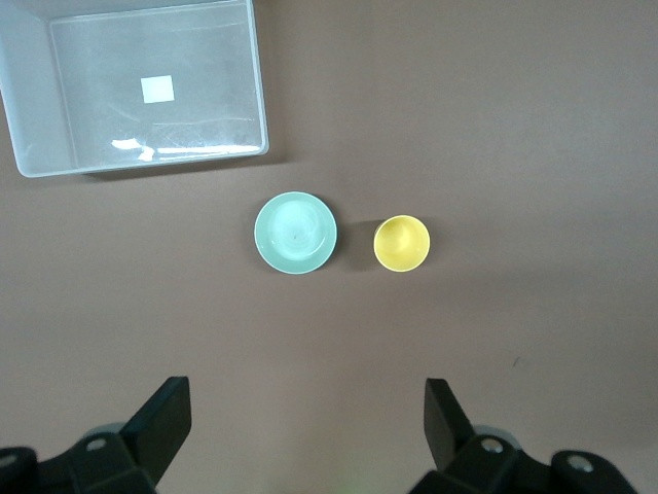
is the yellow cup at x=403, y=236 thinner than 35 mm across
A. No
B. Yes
A
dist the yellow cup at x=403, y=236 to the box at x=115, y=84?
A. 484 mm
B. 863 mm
A
